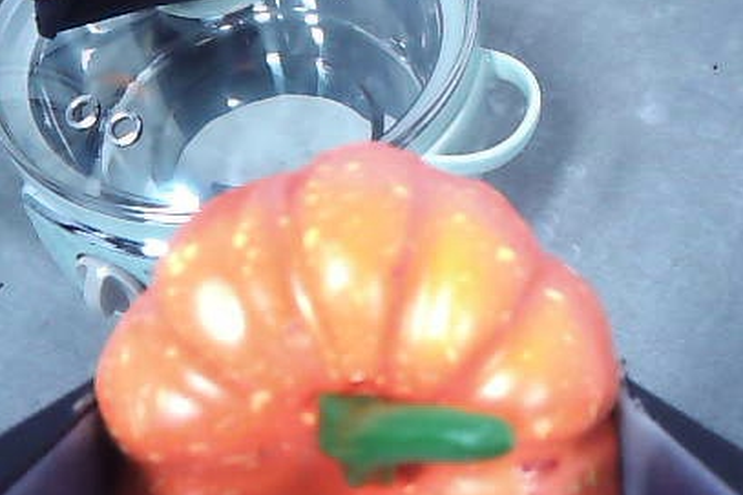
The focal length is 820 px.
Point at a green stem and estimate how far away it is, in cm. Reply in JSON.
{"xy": [371, 433], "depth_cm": 9.2}
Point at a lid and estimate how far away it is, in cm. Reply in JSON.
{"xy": [241, 119], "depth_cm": 52.9}
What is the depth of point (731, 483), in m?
0.082
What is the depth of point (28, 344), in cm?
46.7
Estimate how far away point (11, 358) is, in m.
0.463
